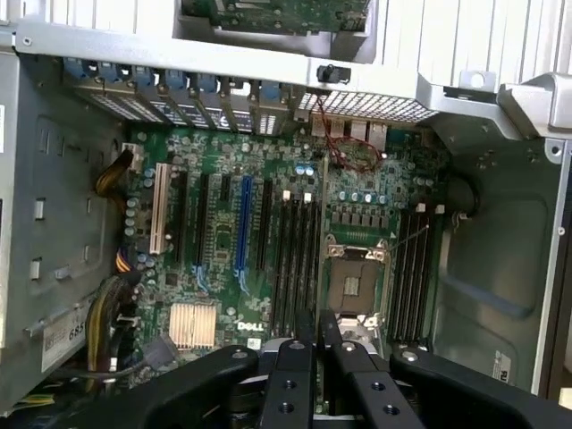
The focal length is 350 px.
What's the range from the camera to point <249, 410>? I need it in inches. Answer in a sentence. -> Point <249, 410> sits 3.8 inches from the camera.
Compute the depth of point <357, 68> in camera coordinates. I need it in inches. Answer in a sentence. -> Measured from the camera, point <357, 68> is 8.0 inches away.
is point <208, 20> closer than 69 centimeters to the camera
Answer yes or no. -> yes
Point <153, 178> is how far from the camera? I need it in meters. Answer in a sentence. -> Point <153, 178> appears at a camera distance of 0.343 meters.
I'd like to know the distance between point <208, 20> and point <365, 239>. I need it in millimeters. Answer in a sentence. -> The actual distance between point <208, 20> and point <365, 239> is close to 261 millimeters.
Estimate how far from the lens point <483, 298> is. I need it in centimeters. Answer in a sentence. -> From the viewpoint of this photo, point <483, 298> is 30.4 centimeters away.
